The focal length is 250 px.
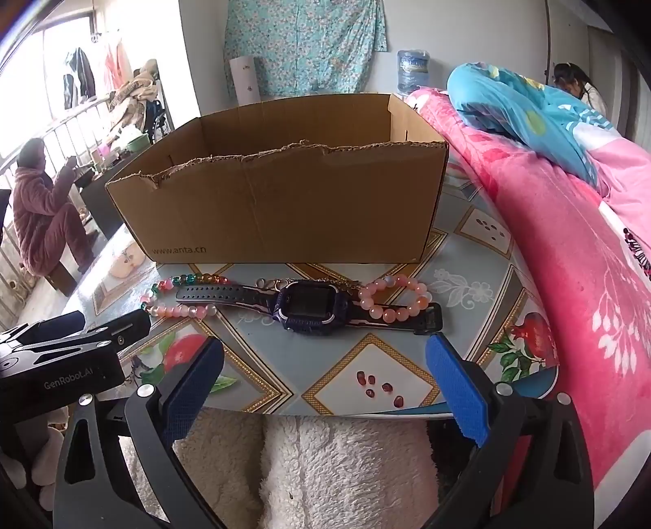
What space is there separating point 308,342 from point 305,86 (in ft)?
7.334

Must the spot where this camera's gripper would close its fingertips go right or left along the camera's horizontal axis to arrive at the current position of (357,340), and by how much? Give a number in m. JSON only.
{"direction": "right", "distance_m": 0.024}

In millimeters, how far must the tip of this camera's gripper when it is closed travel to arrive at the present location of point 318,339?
50

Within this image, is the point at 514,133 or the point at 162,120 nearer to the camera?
the point at 514,133

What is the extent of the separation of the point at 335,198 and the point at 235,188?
0.242ft

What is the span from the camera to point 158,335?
0.607 ft

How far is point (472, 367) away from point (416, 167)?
0.126 meters

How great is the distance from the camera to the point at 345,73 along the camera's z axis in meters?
1.603

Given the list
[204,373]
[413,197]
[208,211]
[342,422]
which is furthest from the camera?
[208,211]

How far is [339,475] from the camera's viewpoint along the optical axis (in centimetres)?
12.2

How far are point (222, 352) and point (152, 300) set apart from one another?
0.168m

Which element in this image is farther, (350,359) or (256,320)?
(256,320)

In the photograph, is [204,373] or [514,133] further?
[514,133]

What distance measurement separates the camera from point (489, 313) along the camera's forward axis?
16.8 cm

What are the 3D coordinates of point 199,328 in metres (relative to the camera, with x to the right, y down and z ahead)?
(-0.104, 0.050, 0.189)

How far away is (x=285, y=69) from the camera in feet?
5.242

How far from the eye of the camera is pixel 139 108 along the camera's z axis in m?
1.256

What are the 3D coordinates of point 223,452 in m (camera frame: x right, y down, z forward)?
(-0.082, 0.151, 0.152)

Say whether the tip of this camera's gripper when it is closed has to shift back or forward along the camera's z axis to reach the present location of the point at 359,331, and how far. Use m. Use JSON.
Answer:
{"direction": "forward", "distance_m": 0.049}

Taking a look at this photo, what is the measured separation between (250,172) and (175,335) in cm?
14.9

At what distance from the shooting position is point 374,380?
152 millimetres

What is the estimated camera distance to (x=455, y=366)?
0.080 metres

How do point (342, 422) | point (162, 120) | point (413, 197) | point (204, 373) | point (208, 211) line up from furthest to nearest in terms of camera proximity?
point (162, 120)
point (208, 211)
point (413, 197)
point (342, 422)
point (204, 373)

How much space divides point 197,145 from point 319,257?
282 millimetres

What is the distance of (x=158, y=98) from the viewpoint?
4.604 ft

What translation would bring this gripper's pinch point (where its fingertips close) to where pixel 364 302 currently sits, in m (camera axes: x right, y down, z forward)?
(0.029, -0.012, 0.052)

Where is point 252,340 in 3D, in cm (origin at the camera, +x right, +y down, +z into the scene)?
(-5.4, 5.5, 18.0)
